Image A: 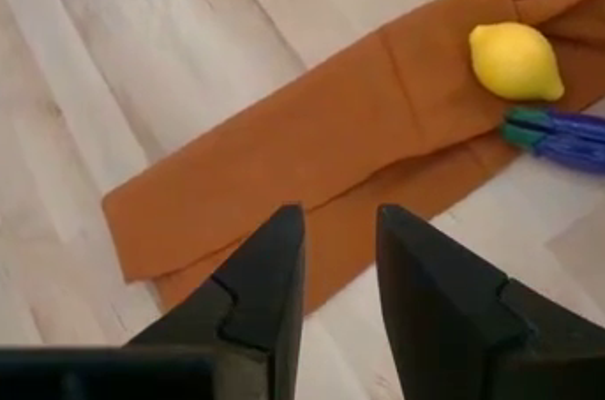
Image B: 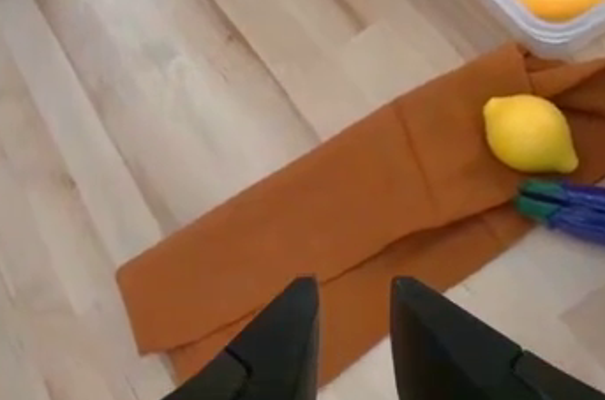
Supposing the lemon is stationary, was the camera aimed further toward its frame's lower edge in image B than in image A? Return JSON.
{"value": "no"}

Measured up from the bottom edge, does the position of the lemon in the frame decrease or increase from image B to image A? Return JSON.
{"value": "increase"}

